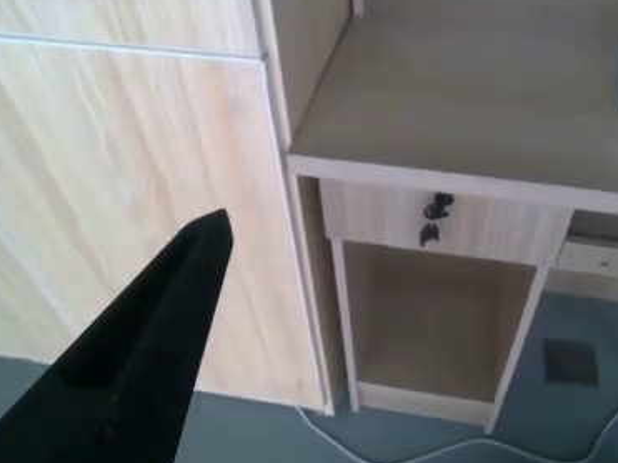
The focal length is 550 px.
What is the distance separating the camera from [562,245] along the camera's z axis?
0.575 metres

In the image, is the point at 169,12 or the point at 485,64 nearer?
the point at 169,12

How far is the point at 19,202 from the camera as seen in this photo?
0.727 meters

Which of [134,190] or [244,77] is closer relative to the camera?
[244,77]

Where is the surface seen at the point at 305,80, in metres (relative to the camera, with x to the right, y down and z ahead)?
(-0.002, -0.162, 0.598)

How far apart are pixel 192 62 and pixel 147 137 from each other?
0.374ft

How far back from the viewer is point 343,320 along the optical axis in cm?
79.8

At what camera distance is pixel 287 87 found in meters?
0.545

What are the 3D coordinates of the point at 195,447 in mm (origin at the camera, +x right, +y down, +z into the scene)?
(-202, 392, 1011)

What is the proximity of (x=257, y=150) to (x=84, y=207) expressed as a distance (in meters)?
0.258

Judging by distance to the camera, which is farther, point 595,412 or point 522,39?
point 595,412

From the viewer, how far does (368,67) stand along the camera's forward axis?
66.1 cm

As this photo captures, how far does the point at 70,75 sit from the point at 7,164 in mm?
181

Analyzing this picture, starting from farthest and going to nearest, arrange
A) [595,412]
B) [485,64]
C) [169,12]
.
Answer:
[595,412], [485,64], [169,12]

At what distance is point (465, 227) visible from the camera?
0.589m

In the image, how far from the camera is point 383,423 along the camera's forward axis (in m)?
0.992

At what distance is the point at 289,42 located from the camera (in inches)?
21.04

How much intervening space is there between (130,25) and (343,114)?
22.3 centimetres

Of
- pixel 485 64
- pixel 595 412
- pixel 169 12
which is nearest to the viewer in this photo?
pixel 169 12

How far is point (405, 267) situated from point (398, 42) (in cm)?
50.4

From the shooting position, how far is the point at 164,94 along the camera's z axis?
0.548 meters

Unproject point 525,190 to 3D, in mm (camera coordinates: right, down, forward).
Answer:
(213, -40, 516)

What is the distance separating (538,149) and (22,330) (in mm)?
879
